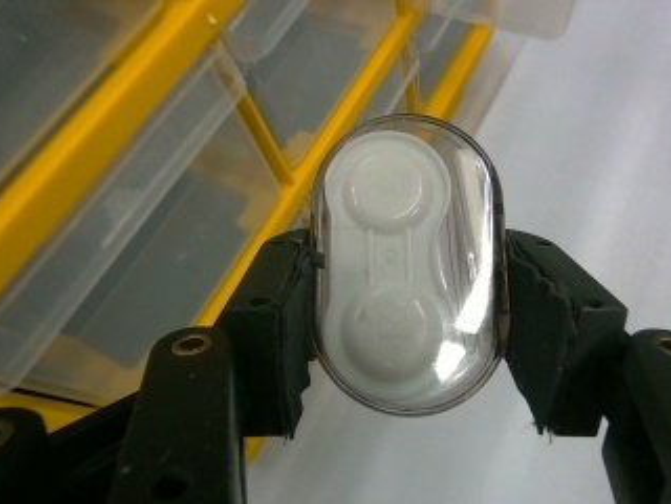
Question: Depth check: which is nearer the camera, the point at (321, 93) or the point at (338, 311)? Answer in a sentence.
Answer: I'd say the point at (338, 311).

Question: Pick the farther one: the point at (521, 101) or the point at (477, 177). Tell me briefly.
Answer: Looks like the point at (521, 101).

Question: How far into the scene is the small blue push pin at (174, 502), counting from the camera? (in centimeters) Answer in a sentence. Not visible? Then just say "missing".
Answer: missing

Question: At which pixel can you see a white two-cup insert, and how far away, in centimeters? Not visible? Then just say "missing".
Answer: (405, 263), 8.3 cm

